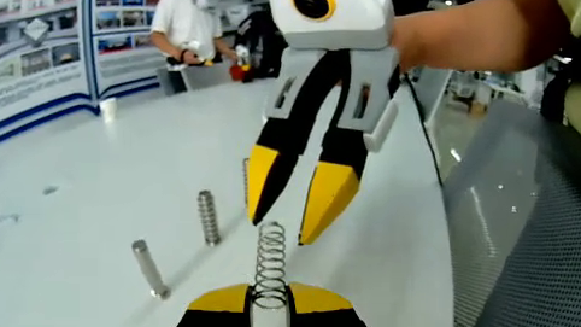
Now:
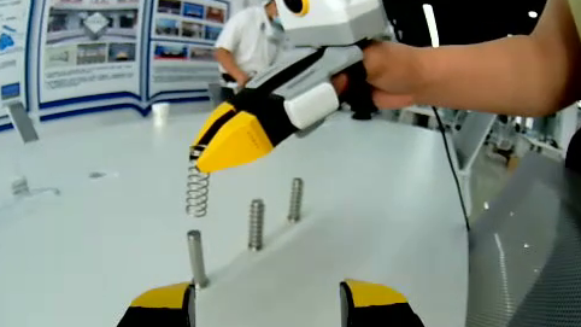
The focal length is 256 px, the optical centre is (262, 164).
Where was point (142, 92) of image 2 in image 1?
[92, 90]
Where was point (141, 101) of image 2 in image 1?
[92, 100]
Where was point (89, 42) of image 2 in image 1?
[32, 51]
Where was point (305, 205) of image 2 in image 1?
hidden
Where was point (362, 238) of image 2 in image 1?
hidden
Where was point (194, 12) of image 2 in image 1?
[134, 0]
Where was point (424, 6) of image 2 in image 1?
out of view
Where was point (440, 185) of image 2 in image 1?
[404, 140]
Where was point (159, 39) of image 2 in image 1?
[101, 33]
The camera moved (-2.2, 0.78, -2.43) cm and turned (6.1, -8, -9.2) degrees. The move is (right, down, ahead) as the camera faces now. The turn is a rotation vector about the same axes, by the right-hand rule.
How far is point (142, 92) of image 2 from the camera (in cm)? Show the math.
Match in image 1: (92, 90)
Lens distortion: too large to triangulate
Depth by eye ≈ 211.9 cm
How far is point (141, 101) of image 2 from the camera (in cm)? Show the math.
Match in image 1: (92, 100)
Lens distortion: too large to triangulate
Depth by eye ≈ 214.3 cm
